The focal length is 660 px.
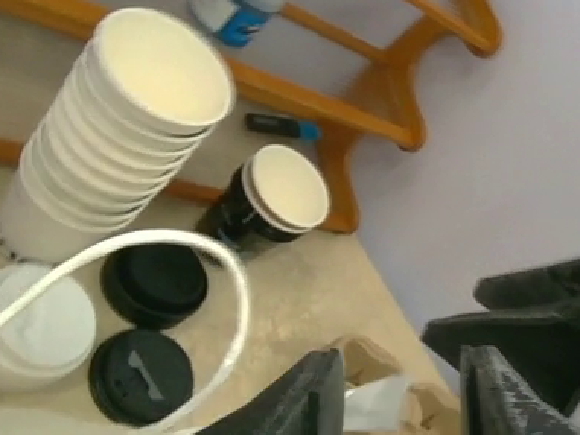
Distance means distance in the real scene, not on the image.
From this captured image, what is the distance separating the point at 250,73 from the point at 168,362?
0.272 m

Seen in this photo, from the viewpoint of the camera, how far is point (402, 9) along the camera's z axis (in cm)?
80.2

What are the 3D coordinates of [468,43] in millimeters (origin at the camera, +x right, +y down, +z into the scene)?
(194, -191, 701)

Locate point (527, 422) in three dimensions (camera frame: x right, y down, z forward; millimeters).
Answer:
(36, 31, 93)

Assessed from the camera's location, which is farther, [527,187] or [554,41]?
[527,187]

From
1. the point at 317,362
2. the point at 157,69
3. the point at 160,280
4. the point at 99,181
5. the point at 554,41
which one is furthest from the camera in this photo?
the point at 554,41

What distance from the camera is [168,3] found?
25.30 inches

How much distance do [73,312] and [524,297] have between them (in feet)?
1.182

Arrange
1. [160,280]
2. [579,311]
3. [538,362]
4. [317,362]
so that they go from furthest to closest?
1. [160,280]
2. [538,362]
3. [579,311]
4. [317,362]

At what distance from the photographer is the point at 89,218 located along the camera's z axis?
503 millimetres

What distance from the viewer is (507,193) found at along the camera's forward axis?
30.31 inches

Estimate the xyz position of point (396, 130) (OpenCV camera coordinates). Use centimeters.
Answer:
(12.4, -10.1, 75.5)

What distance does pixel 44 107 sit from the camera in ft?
2.224

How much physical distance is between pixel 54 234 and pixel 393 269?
1.633ft

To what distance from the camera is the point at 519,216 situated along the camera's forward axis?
30.16 inches

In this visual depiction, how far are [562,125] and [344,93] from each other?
0.298 metres

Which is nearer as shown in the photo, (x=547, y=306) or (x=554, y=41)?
(x=547, y=306)

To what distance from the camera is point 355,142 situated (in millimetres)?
865

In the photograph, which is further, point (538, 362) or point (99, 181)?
point (99, 181)

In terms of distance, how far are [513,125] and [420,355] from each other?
0.319 meters

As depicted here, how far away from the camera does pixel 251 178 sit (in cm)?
61.8

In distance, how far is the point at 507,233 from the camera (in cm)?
78.1

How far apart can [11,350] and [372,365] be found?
1.104ft
